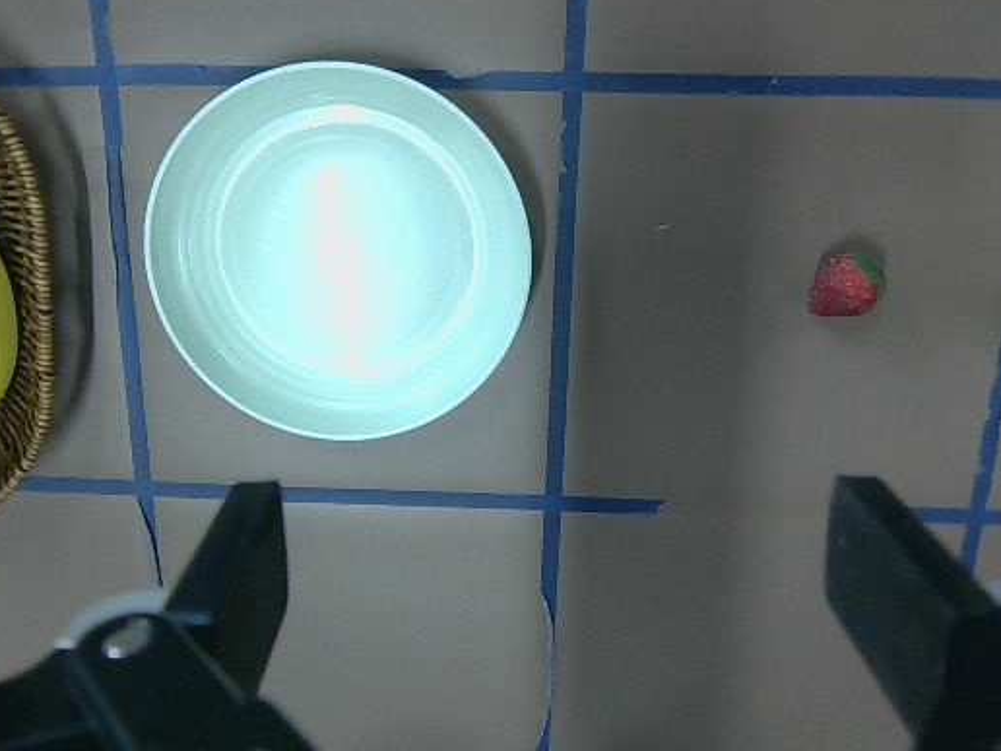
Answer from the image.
Of the strawberry at (850, 284) and the plate at (338, 231), the narrower object in reality is the strawberry.
Moving the plate at (338, 231) over to the strawberry at (850, 284) requires a horizontal shift in the frame to the right.
